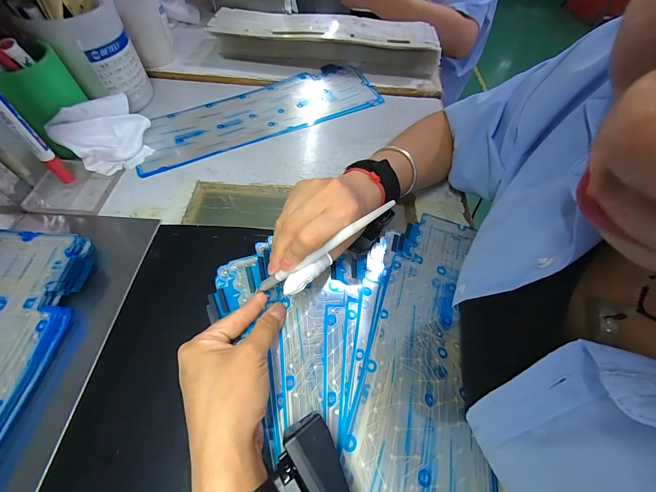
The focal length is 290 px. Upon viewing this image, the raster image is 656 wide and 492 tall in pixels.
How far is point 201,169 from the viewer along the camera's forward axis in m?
0.415

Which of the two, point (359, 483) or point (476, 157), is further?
point (476, 157)

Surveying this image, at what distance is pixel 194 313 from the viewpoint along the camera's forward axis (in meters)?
0.310

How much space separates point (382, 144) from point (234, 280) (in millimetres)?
321

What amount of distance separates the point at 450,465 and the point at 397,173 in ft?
0.901

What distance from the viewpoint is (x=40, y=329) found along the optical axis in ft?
0.860

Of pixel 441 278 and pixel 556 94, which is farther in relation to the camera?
pixel 441 278

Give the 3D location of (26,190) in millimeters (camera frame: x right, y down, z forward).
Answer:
(-387, -71, 368)

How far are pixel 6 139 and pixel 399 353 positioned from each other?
0.497 meters

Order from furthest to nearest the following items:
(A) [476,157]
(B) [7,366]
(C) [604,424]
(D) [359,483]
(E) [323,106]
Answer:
(E) [323,106] > (A) [476,157] > (B) [7,366] > (D) [359,483] > (C) [604,424]

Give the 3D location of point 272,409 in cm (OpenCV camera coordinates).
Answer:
(-4.4, 12.9, 22.5)

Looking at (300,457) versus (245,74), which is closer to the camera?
(300,457)

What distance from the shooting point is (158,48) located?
0.523 m

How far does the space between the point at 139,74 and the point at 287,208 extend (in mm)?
417

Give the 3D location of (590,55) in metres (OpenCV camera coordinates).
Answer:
(0.185, -0.135, 0.202)

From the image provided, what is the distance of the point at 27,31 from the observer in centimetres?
35.4

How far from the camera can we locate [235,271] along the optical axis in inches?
11.01

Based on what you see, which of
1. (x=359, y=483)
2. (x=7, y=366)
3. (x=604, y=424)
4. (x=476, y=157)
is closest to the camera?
(x=604, y=424)

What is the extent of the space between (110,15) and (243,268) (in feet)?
1.351

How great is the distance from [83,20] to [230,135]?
21.9 centimetres

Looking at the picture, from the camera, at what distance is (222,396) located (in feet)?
0.579

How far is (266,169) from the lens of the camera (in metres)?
0.416

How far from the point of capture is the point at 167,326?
298 mm
